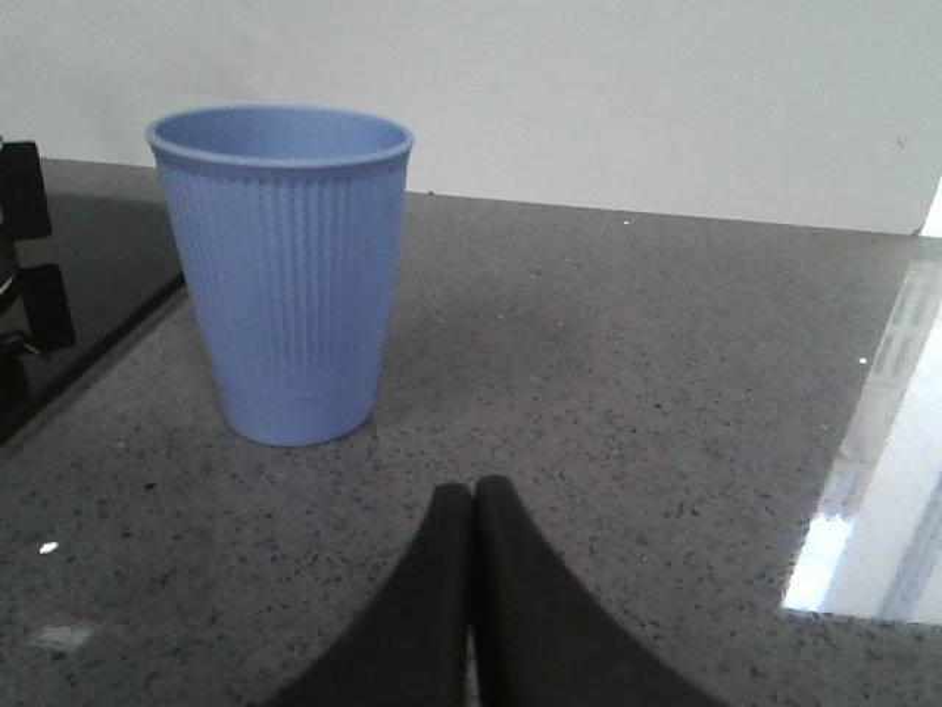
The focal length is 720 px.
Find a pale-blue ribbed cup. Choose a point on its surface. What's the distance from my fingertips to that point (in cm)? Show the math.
Where the fingertips would meet: pixel (481, 534), depth ≈ 11.7 cm
Pale-blue ribbed cup: pixel (286, 195), depth ≈ 20.3 cm
Forward = object depth - fingertip depth = 20.3 - 11.7 = 8.6 cm
Right of the fingertips ≈ -5.4 cm
Down from the fingertips ≈ -7.2 cm
Distance = √(forward² + right² + down²) = √(8.6² + (-5.4)² + (-7.2)²) = 12.4 cm
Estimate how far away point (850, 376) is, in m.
0.338
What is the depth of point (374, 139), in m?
0.254
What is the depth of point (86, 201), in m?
0.445
